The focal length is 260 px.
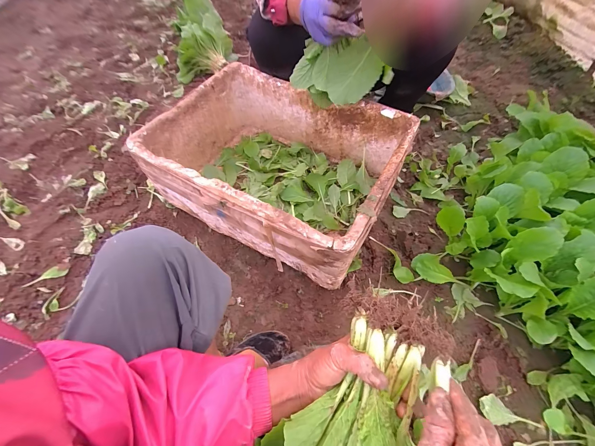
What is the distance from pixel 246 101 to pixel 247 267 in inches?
21.74

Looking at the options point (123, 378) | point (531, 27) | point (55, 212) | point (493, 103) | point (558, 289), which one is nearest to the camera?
point (123, 378)

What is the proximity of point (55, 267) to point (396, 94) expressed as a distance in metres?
1.064

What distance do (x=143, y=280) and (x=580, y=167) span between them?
3.356 ft

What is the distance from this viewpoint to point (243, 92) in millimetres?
830

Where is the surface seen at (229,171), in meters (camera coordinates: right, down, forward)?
(-0.226, -0.171, 0.856)

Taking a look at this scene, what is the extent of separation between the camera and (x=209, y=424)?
0.857 ft

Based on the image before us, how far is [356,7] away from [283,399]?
0.624m

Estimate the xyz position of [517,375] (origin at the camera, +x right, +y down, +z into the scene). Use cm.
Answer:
(50.5, 35.1, 59.0)

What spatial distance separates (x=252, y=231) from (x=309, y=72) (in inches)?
15.19

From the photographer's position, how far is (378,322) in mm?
273

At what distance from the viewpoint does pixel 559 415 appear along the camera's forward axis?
1.600 ft

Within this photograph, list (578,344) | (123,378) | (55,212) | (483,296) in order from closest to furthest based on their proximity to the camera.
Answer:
(123,378) < (578,344) < (483,296) < (55,212)

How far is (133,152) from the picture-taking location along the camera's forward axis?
590 mm

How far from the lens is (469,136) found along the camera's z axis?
1.031 m

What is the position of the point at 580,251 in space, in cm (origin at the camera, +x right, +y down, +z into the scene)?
(59.0, 5.9, 53.7)

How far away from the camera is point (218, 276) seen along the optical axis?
1.334 ft

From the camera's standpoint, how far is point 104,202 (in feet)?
2.588

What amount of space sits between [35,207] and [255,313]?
29.69 inches

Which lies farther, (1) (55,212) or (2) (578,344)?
(1) (55,212)

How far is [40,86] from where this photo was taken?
42.32 inches

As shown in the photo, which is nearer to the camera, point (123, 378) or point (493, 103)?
point (123, 378)
